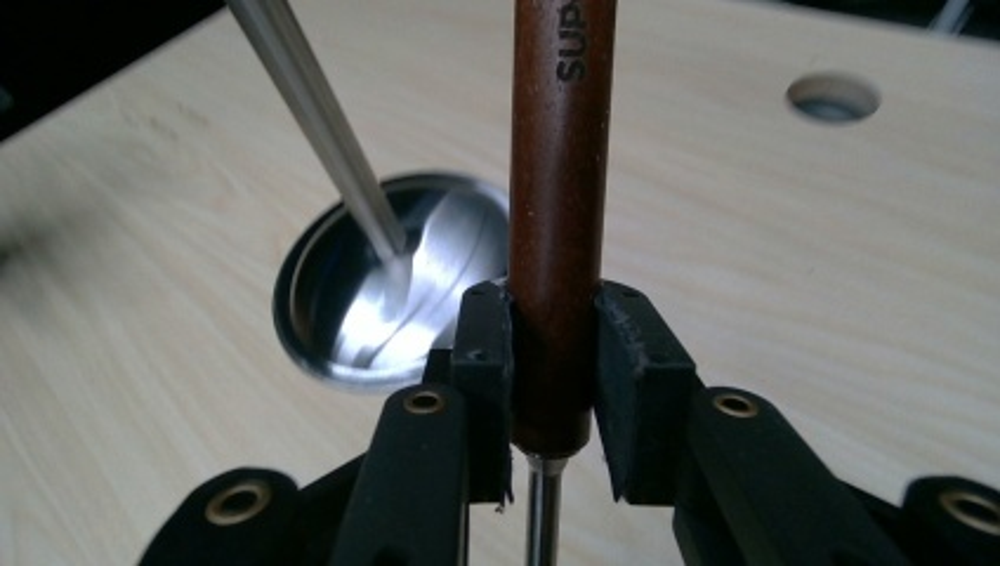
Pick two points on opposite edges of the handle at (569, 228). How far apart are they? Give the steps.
Physical size ≈ 1.5 cm
Endpoints: (511, 227), (603, 230)
Size in pixels = √((603 − 511)² + (230 − 227)²) = 92 px
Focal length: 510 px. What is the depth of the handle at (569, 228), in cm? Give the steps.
Distance = focal length × physical size / size in pixels = 510 × 1.5 / 92 = 8.3 cm
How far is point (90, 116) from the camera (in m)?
0.451
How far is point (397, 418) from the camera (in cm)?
6.5
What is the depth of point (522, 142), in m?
0.080
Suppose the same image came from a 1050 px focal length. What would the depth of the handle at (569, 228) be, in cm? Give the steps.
Distance = focal length × physical size / size in pixels = 1050 × 1.5 / 92 = 17.1 cm
